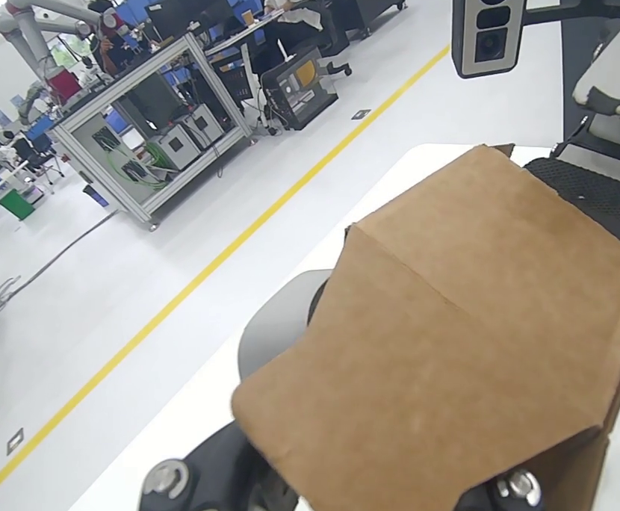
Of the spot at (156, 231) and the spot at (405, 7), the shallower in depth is the spot at (156, 231).
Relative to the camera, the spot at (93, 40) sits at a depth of 295 cm.
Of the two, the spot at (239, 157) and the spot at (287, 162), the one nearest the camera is the spot at (287, 162).
